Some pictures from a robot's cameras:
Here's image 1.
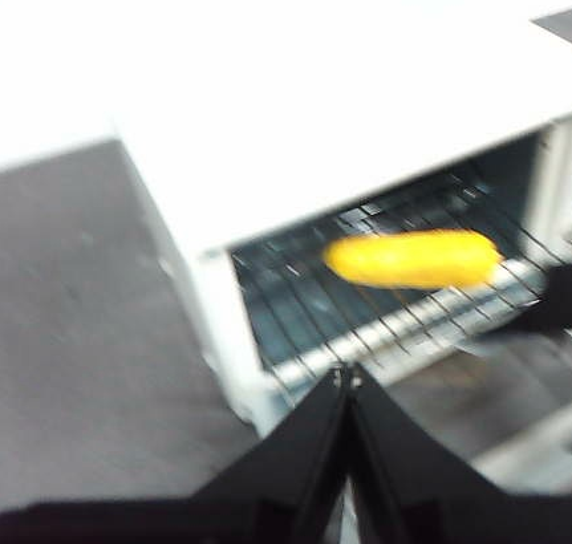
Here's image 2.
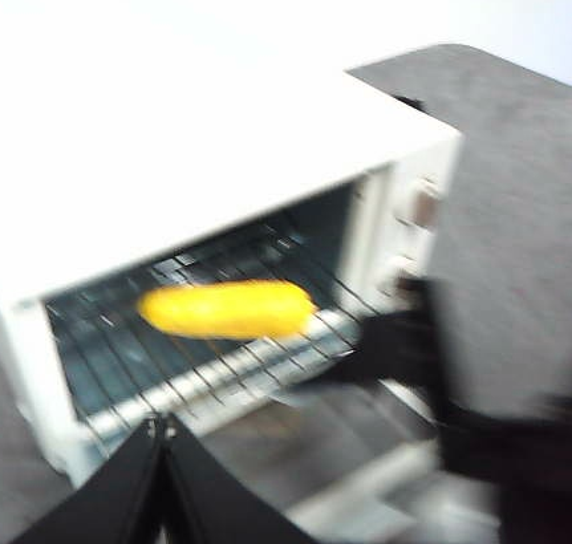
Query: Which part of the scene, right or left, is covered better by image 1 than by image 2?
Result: left
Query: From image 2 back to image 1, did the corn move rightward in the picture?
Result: yes
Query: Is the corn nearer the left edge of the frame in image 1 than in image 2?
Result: no
